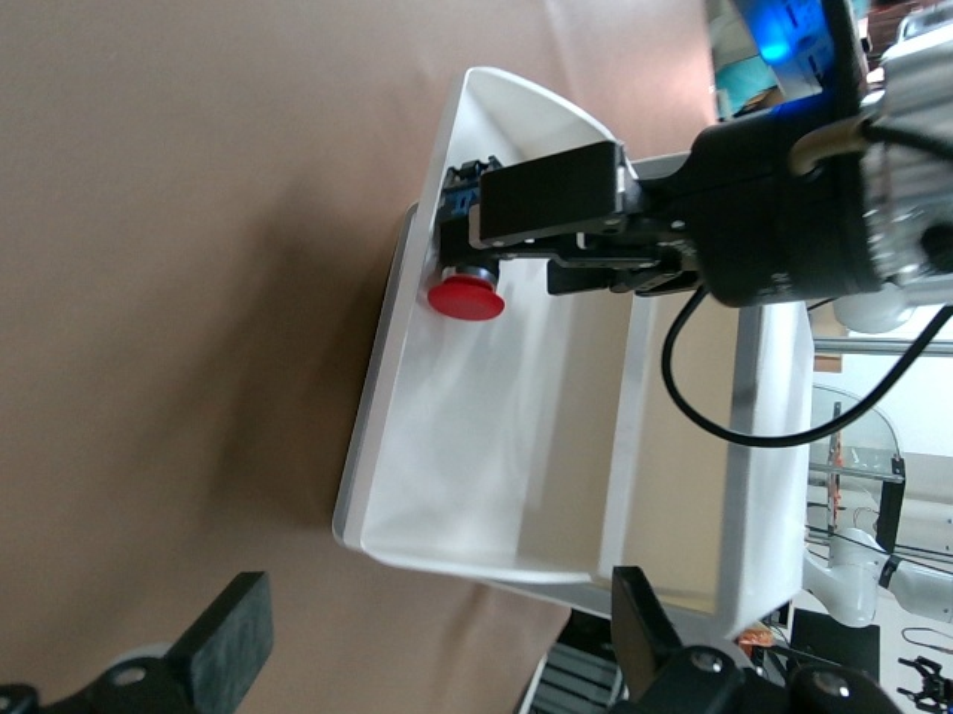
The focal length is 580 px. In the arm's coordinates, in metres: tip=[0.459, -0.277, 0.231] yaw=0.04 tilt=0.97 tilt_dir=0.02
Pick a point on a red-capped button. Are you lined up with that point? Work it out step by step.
Red-capped button: at (465, 296)
Where the gripper would land if lowered vertically: (84, 464)
Error right in the image ≈ 0.118 m
Error up in the image ≈ 0.082 m
Image right, in the arm's axes = (cos(yaw), sin(yaw)) = (cos(0.04), sin(0.04)) = (0.999, 0.040)
Image up, in the arm's axes = (-sin(yaw), cos(yaw)) = (-0.040, 0.999)
Move = error right * image right + error up * image up = 0.118 * (0.999, 0.040) + 0.082 * (-0.040, 0.999) = (0.115, 0.087) m
Goal = tip + move = (0.459, -0.277) + (0.115, 0.087) = (0.574, -0.190) m
Distance to move = sqrt(0.115^2 + 0.087^2) = 0.144 m
Lined up (within 0.02 m)? 0.144 >= 0.02, so no
